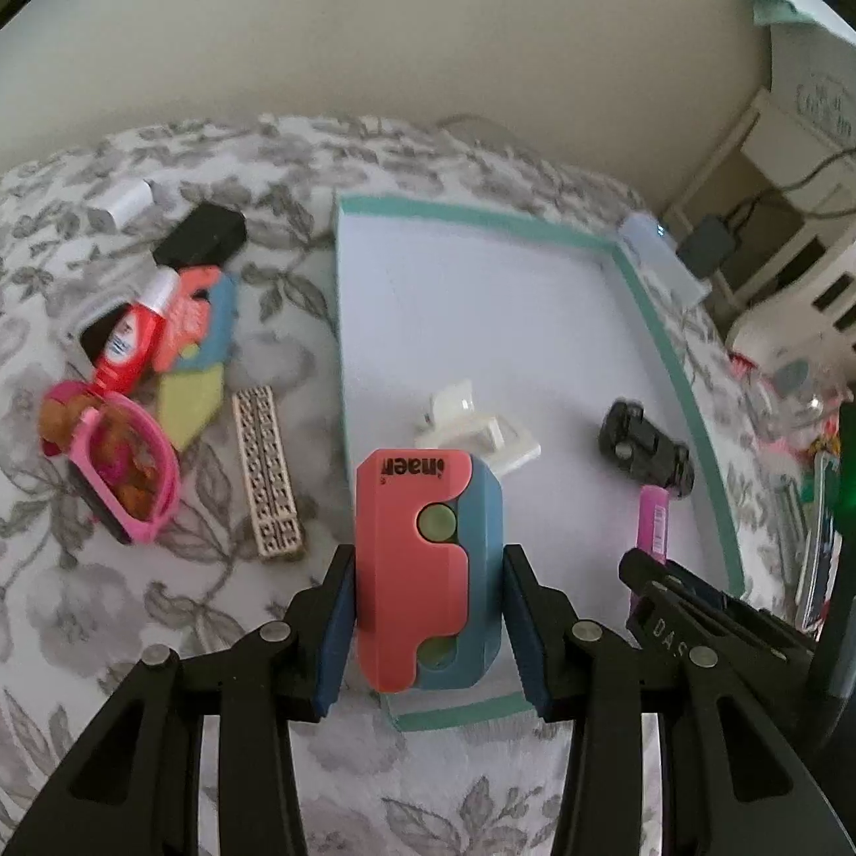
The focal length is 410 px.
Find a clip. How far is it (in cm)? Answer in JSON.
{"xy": [473, 428], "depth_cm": 18.1}
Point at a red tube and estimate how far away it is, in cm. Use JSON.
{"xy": [131, 336], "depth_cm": 15.6}
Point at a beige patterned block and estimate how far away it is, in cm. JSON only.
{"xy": [267, 461], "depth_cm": 16.9}
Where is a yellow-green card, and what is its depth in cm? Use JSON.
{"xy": [189, 394], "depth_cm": 17.0}
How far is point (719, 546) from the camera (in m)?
0.21
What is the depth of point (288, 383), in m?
0.20
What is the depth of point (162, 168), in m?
0.24
